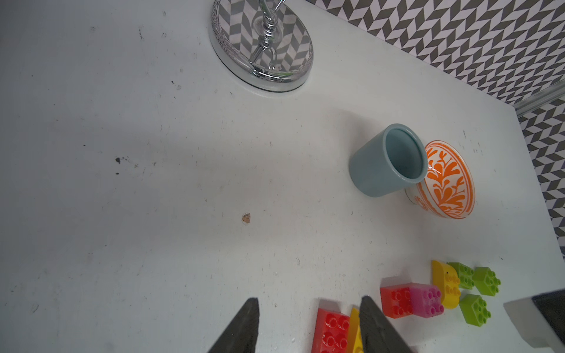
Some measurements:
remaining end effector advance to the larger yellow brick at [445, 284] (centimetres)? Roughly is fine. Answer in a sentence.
In the gripper's forward direction, the gap from the tips to the larger yellow brick at [445, 284] measures 14 cm.
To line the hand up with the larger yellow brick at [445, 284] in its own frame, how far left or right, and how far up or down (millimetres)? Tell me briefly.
You'd move 218 mm right and 163 mm down.
